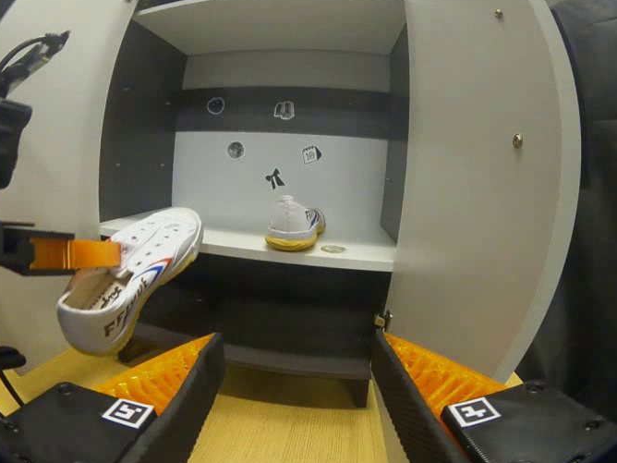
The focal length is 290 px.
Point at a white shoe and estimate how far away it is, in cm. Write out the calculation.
Location: (295, 223)
Edge pixels: (270, 215), (316, 239)
Span in pixels = √((316 - 270)² + (239 - 215)²) = 52 px
Actual span ≈ 6.9 cm
Distance from the camera = focal length × actual span / span in pixels = 290 × 6.9 / 52 = 38.5 cm
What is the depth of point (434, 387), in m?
0.082
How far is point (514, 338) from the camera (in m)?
0.104
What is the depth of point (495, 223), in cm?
14.3
